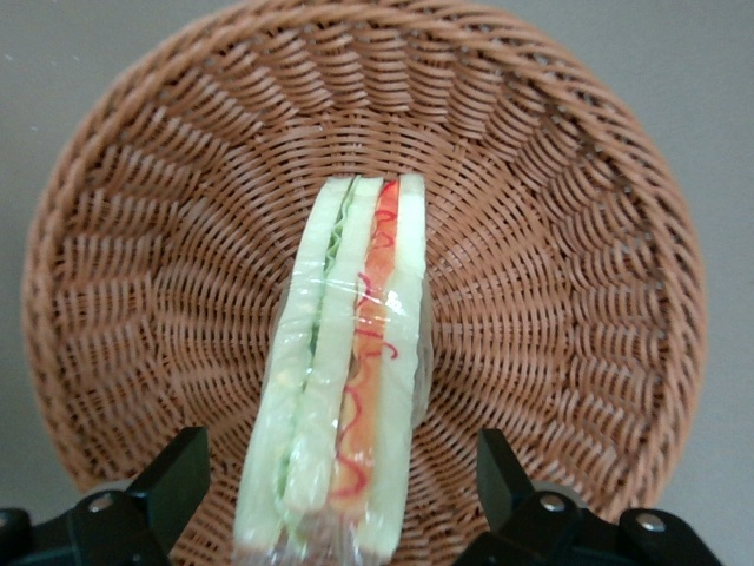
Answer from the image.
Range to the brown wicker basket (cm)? 22.6
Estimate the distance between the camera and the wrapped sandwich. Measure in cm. 13.1
